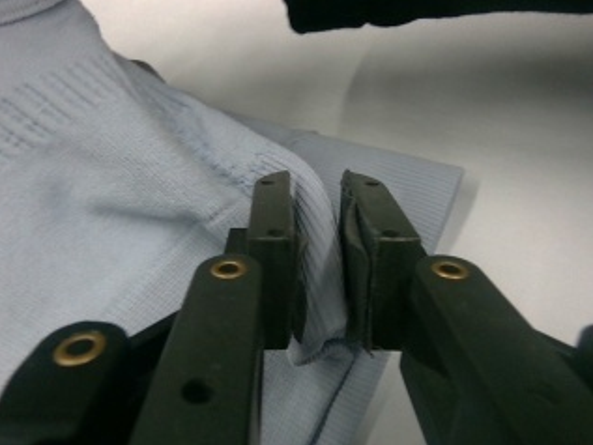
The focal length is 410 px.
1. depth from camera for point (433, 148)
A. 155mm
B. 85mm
A. 155mm
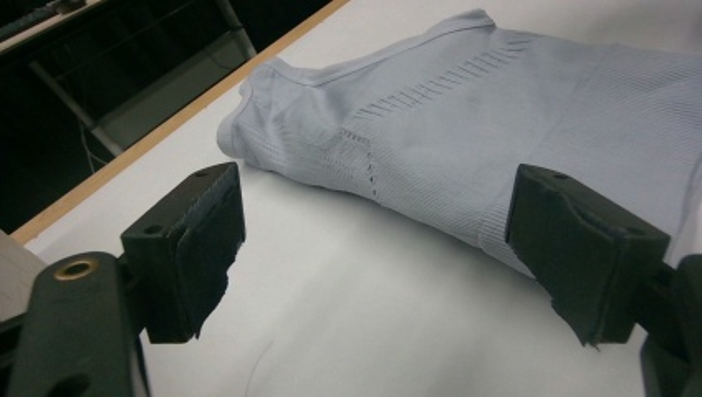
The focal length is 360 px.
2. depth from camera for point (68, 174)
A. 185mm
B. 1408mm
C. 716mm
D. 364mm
B. 1408mm
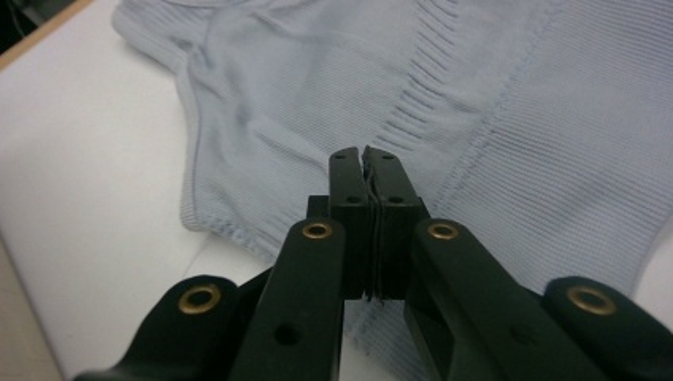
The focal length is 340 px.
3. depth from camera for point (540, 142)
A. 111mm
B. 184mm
A. 111mm
